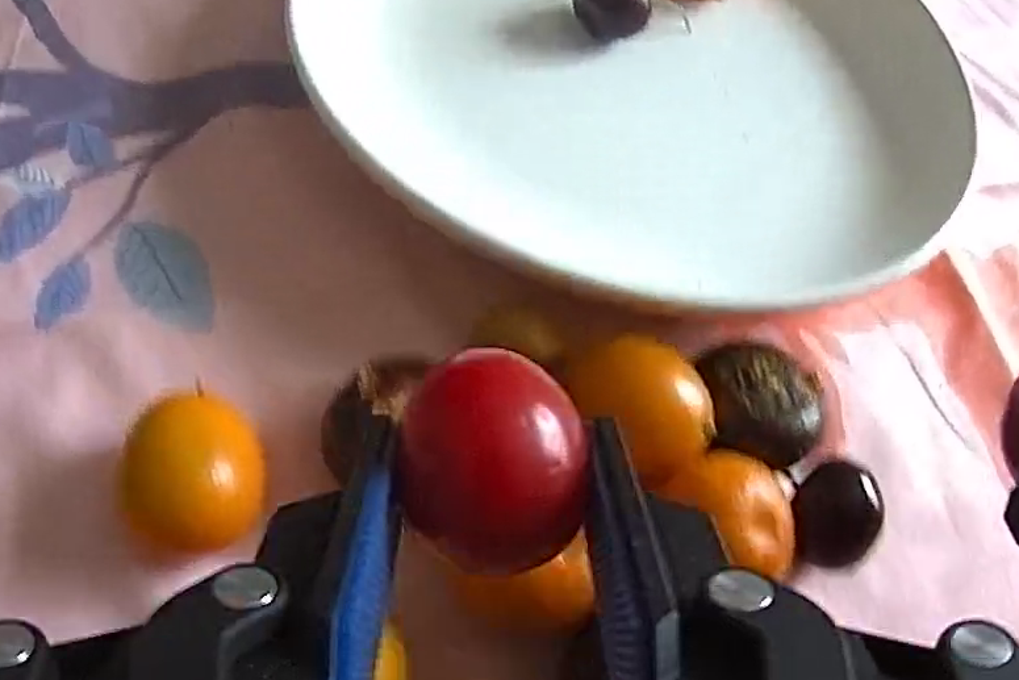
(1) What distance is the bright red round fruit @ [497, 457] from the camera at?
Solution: The bright red round fruit @ [497, 457] sits about 103 mm away.
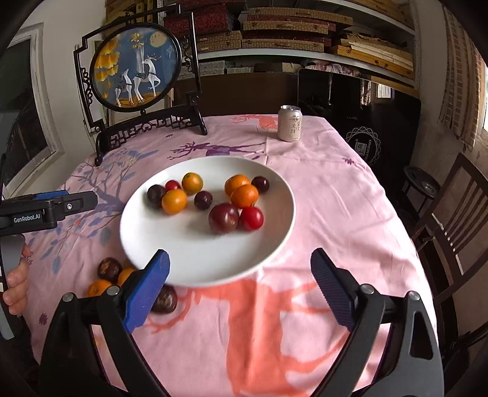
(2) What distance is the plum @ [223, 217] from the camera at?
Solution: The plum @ [223, 217] sits about 226 mm away.
